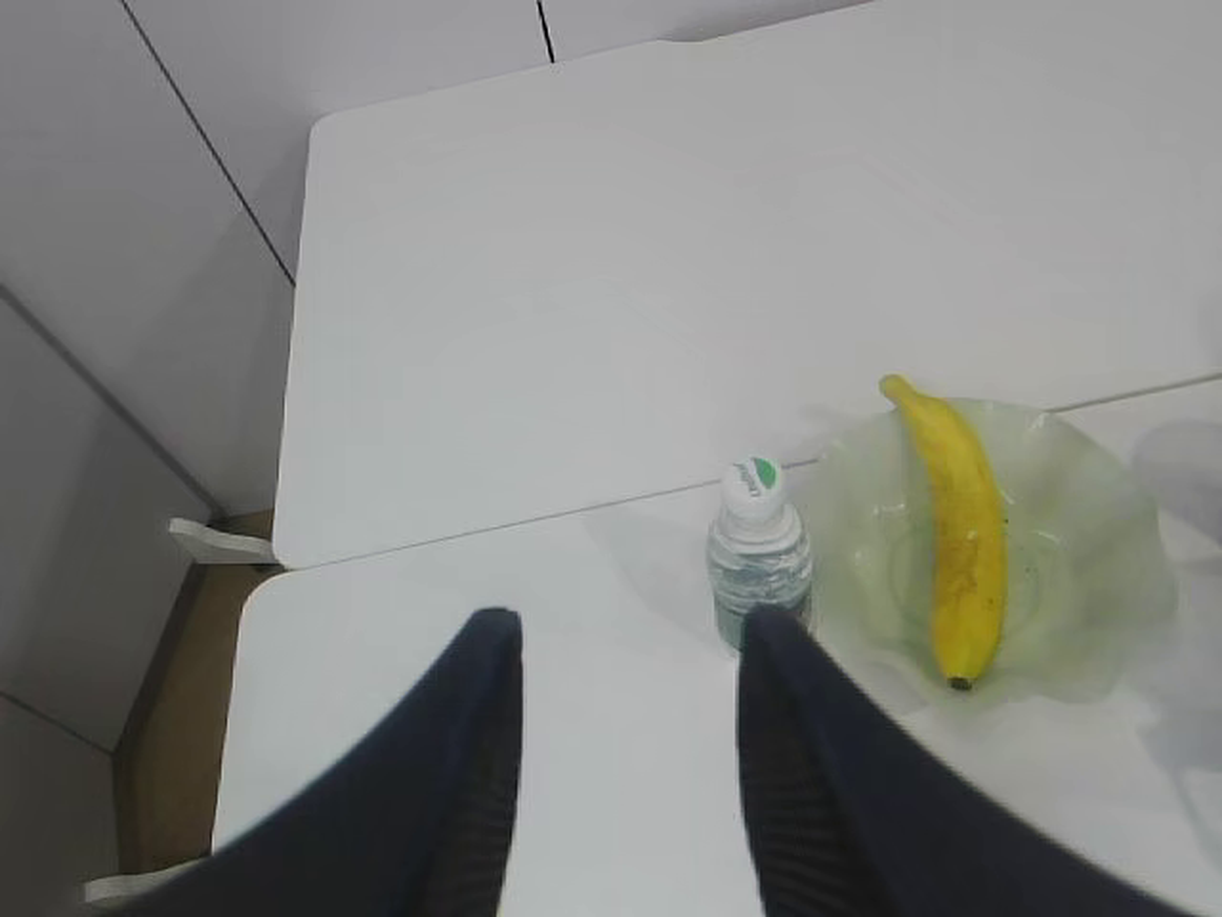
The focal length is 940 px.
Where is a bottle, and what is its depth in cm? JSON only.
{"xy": [758, 556], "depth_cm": 50.6}
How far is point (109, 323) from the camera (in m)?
1.283
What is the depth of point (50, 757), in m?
1.233
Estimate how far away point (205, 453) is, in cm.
152.8
